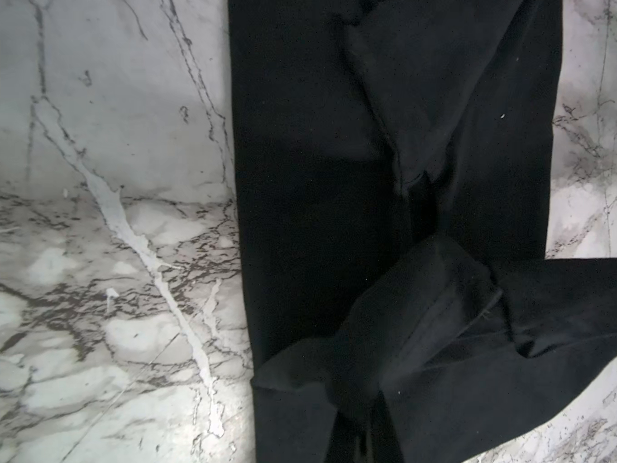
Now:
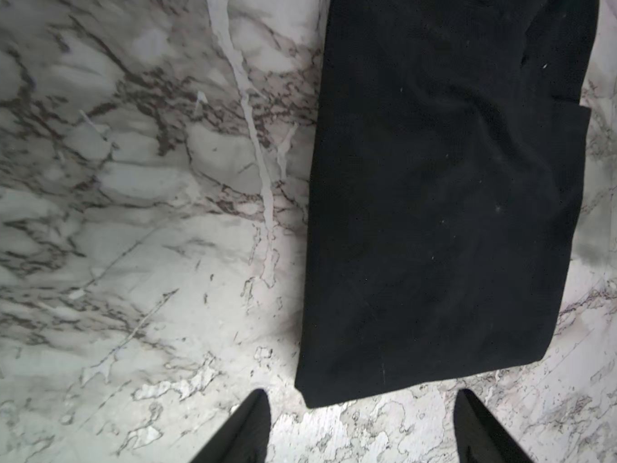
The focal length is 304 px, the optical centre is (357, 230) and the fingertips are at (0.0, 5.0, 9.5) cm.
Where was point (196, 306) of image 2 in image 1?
out of view
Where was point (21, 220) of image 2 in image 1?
out of view
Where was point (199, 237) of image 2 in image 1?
[136, 417]
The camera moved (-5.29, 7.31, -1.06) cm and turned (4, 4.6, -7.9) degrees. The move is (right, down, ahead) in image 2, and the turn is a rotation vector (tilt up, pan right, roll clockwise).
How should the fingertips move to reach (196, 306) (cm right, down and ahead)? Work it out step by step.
Same point in image 1: out of view, so can't triangulate
Estimated depth ≈ 14.1 cm
Right of the camera ≈ -7.5 cm
Down from the camera ≈ 3.3 cm
From the fingertips = (right, down, depth) − fingertips = (-7.5, 3.3, 14.1) − (0.0, 5.0, 9.5) = (-7.5, -1.7, 4.6) cm
Would the fingertips close on that exact spot? no
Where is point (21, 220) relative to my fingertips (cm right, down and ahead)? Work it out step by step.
Same point in image 1: out of view, so can't triangulate
Estimated depth ≈ 11.1 cm
Right of the camera = (x − centre x) × depth / focal length = (21 − 357) × 11.1 / 304 = -12.3 cm
Down from the camera = (y − centre y) × depth / focal length = (220 − 230) × 11.1 / 304 = -0.4 cm
From the fingertips = (right, down, depth) − fingertips = (-12.3, -0.4, 11.1) − (0.0, 5.0, 9.5) = (-12.3, -5.4, 1.6) cm
Would the fingertips close on that exact spot? no
